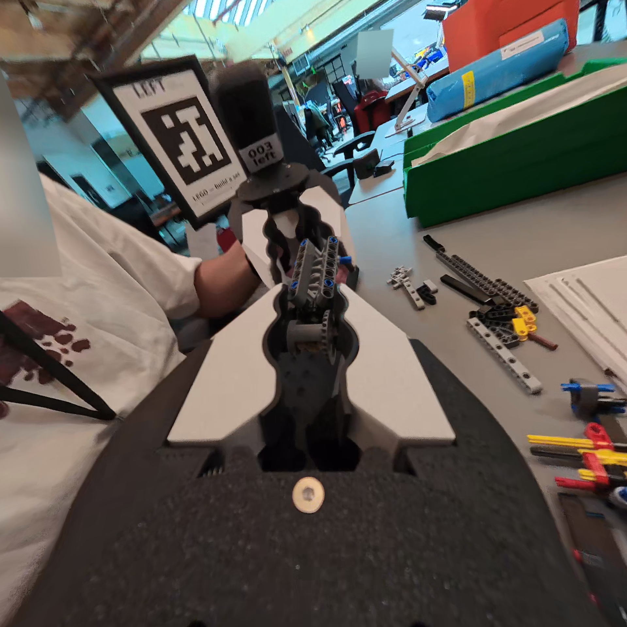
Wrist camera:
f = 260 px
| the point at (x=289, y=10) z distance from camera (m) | 4.945 |
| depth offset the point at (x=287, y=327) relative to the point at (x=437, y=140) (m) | -0.375 |
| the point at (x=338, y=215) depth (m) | 0.209 |
